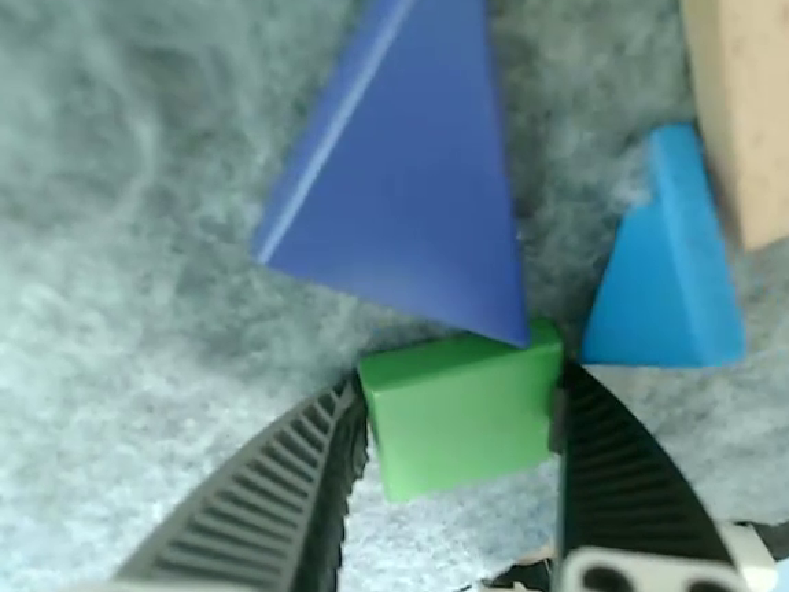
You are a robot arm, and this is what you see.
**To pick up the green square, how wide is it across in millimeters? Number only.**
34

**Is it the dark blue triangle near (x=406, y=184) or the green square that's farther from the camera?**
green square

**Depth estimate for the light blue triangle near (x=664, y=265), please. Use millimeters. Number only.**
92

